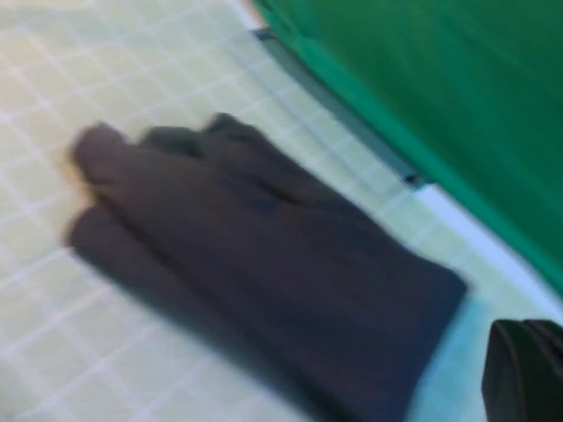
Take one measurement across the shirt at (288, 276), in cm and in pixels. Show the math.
Physical size ≈ 39.3 cm
Edge pixels: (80, 135), (425, 369)
Size in the image = √((425 − 80)² + (369 − 135)²) = 417 px
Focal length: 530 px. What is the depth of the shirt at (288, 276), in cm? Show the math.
Depth = focal length × physical size ÷ size in the image = 530 × 39.3 ÷ 417 = 49.9 cm
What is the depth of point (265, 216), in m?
0.49
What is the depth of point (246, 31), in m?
0.76
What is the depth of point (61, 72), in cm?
58.8
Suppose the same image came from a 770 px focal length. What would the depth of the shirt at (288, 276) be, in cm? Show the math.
Depth = focal length × physical size ÷ size in the image = 770 × 39.3 ÷ 417 = 72.6 cm
